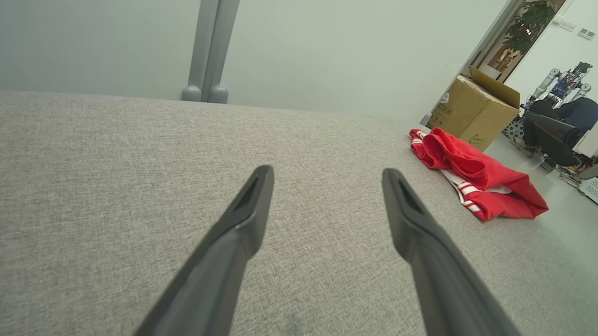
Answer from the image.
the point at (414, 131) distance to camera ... 0.411 m
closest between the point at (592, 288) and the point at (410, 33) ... the point at (592, 288)
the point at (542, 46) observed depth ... 2.417 m
